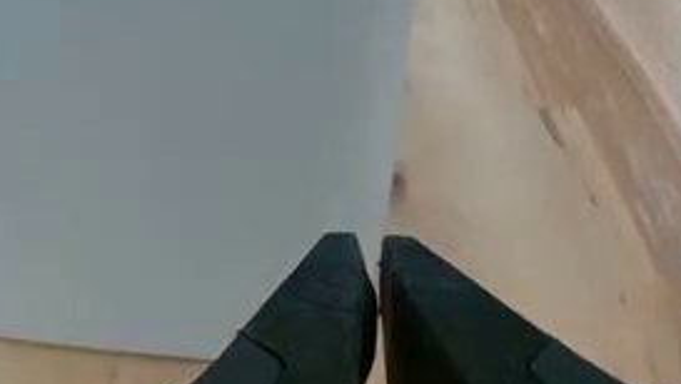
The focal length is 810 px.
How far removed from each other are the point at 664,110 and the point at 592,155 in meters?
0.051

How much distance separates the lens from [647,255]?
0.951 ft

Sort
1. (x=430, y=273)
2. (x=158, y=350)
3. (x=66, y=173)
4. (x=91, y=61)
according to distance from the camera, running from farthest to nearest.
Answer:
(x=158, y=350), (x=66, y=173), (x=91, y=61), (x=430, y=273)

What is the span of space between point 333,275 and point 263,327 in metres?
0.016

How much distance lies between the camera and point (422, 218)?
30.2cm

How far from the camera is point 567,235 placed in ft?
0.973

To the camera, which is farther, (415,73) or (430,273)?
(415,73)

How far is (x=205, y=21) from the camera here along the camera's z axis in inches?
6.17

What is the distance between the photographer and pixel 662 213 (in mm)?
305

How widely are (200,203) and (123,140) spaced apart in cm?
2.5

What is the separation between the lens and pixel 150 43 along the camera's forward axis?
0.532 feet

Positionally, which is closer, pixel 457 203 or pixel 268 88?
pixel 268 88

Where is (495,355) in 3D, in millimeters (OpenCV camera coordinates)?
(14, 14, 73)

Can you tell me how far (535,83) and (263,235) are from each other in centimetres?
20.8

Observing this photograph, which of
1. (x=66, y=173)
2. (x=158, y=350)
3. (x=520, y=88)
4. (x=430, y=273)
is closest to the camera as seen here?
(x=430, y=273)

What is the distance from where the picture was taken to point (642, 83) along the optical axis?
370 millimetres

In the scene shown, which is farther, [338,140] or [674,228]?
[674,228]

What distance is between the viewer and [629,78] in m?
0.373

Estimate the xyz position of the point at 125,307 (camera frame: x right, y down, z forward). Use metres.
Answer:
(-0.062, 0.033, 0.233)

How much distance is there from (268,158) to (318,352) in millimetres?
113

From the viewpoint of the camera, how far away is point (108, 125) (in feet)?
0.593

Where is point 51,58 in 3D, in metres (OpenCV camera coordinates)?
(-0.062, -0.028, 0.168)

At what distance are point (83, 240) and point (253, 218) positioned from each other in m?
0.050
